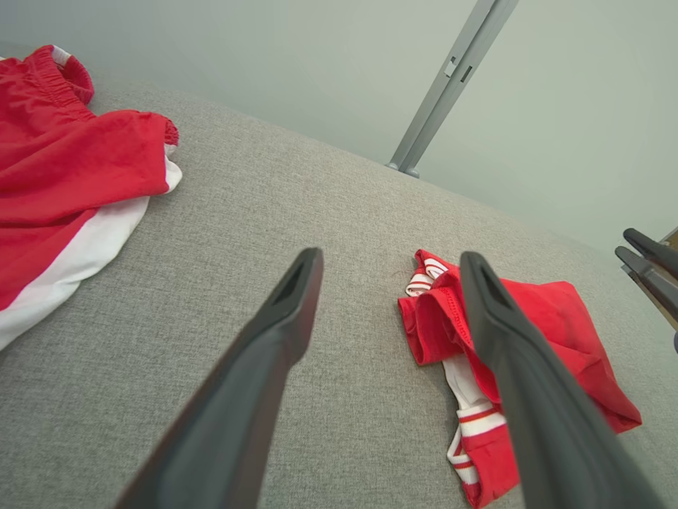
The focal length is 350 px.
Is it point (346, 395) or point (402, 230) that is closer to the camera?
point (346, 395)

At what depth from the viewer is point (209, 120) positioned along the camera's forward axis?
0.362m

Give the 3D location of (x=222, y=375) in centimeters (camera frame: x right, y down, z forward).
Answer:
(-2.3, 2.4, 7.1)

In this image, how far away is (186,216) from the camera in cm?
26.0

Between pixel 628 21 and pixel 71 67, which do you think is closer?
pixel 71 67

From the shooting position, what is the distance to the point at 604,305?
0.426m

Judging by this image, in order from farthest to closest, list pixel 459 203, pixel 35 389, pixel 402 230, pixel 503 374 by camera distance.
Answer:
pixel 459 203
pixel 402 230
pixel 35 389
pixel 503 374

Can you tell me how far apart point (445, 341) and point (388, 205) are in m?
0.176

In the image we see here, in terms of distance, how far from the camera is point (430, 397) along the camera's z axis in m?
0.235

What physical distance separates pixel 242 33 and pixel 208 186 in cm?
40.9

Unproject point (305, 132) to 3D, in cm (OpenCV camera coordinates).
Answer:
(-6.7, -25.0, 71.2)

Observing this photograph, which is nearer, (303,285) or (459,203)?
(303,285)

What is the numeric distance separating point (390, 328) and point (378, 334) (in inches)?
0.51

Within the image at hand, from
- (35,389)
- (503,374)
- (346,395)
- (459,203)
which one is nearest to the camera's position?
(503,374)

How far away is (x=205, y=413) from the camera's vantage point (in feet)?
0.211

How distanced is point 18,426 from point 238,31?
589 millimetres

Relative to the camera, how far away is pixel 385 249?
320 mm

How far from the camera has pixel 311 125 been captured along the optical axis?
27.73 inches

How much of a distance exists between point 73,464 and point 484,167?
2.726ft

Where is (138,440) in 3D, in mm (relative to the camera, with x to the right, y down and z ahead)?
(-92, 85, 169)

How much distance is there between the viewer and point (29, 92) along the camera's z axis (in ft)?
0.824

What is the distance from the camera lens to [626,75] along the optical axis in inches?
24.86
